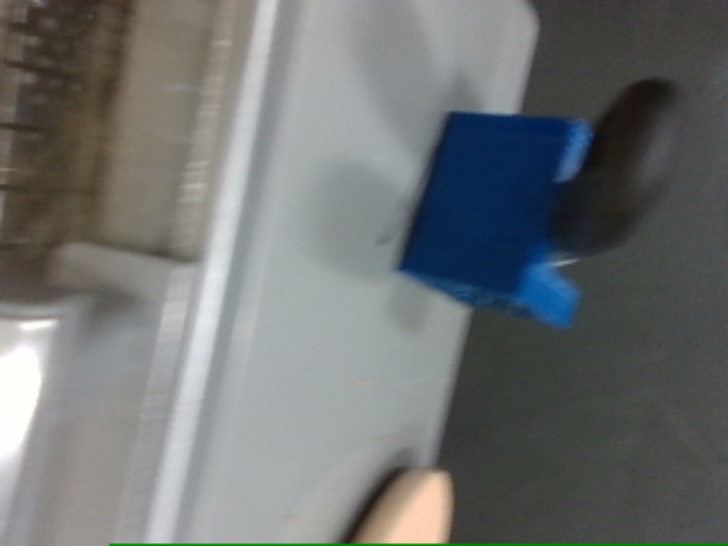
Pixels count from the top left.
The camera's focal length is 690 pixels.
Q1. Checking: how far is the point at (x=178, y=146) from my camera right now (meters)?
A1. 0.125 meters.

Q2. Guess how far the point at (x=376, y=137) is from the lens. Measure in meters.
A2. 0.170 meters.

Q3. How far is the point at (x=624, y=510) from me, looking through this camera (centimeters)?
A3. 41.3 centimeters.

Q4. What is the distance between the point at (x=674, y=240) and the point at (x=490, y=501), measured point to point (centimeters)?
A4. 19.8 centimeters.

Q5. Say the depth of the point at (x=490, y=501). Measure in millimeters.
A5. 448 millimeters.

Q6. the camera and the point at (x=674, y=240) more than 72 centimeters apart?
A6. No.

